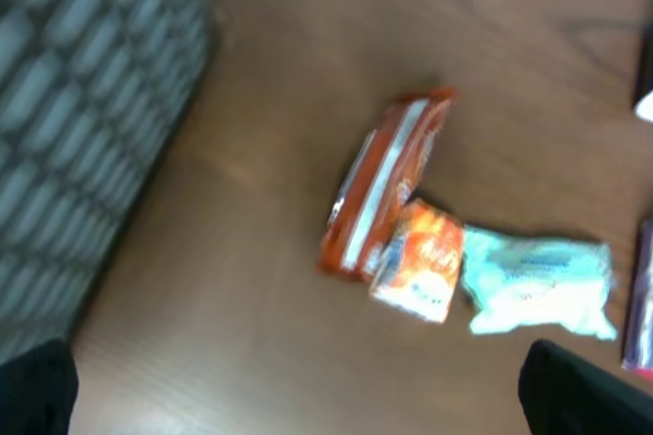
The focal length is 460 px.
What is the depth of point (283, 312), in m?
0.35
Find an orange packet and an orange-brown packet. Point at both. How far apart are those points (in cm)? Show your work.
Orange packet: at (416, 276), depth ≈ 32.7 cm
Orange-brown packet: at (384, 174), depth ≈ 34.6 cm
Offset in the image plane ≈ 7.6 cm
Depth offset = 34.6 - 32.7 = 1.9 cm
Total distance = sqrt(offset in the image plane^2 + depth offset^2) = sqrt(7.6^2 + 1.9^2) = 7.8 cm
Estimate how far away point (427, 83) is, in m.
0.40
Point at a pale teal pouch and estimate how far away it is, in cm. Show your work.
Position in the image: (537, 280)
Opposite edges: (539, 323), (542, 239)
Apparent size = sqrt((542 - 539)^2 + (323 - 239)^2) = 84 px
Real size ≈ 6.2 cm
Depth = focal length * real size / apparent size = 460 * 6.2 / 84 = 34.0 cm
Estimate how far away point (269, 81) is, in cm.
39.7
